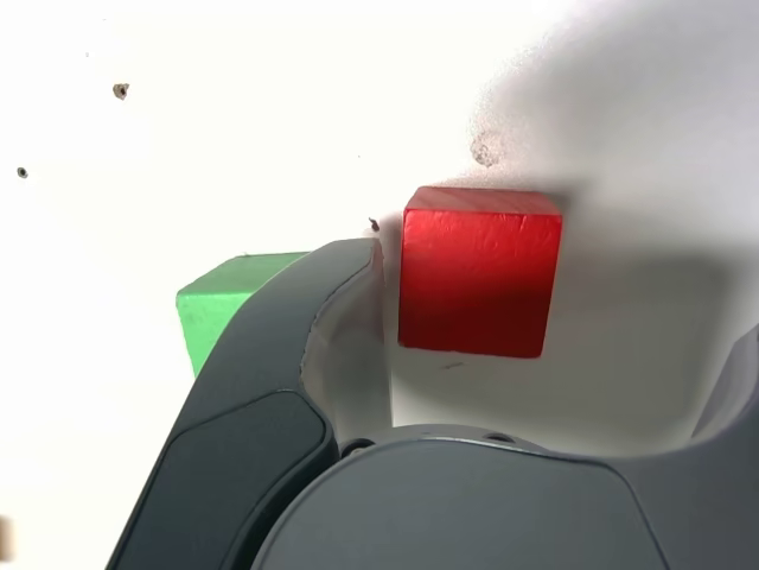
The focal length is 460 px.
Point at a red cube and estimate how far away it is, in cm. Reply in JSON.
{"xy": [477, 272], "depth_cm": 12.1}
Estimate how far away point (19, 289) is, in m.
0.199
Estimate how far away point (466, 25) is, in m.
0.135
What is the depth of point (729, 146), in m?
0.134
